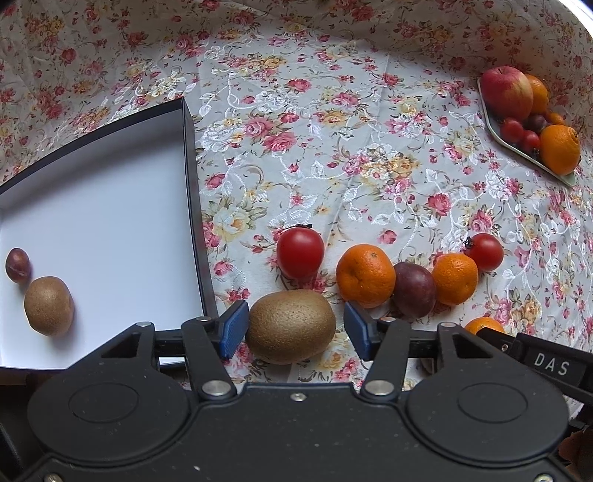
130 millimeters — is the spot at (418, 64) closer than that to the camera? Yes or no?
no
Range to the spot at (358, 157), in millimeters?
234 millimeters
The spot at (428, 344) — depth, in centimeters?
8.7 centimeters
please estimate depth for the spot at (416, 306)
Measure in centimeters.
17.2 centimeters
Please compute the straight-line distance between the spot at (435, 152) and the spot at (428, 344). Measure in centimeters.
21.9 centimeters
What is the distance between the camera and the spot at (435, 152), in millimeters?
242 millimeters
